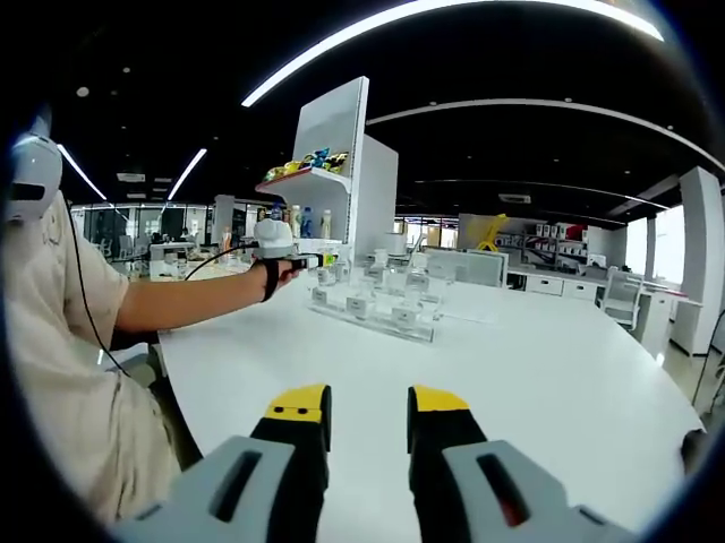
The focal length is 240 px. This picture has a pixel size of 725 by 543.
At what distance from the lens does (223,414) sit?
174 millimetres

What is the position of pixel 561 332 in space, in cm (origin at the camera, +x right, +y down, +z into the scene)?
(47.0, 14.9, 44.1)

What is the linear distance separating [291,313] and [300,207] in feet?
3.905

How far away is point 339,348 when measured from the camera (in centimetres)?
37.2

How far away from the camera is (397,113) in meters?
2.751

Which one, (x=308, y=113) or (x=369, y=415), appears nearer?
(x=369, y=415)

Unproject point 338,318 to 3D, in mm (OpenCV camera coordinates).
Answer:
(-73, 102, 516)

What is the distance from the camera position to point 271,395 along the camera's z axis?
227 millimetres

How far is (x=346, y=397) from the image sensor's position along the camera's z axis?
0.800ft

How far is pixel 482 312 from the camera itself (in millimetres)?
621

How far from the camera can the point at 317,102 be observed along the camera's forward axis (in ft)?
4.971

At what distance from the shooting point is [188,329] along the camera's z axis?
0.343 m

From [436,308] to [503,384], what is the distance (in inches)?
7.77

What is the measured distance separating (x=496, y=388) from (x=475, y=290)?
0.758 meters

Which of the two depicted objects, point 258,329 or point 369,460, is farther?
point 258,329

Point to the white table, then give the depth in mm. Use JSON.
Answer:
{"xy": [544, 385], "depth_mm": 244}

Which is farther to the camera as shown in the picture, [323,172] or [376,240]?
[376,240]

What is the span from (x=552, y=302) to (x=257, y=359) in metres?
1.004
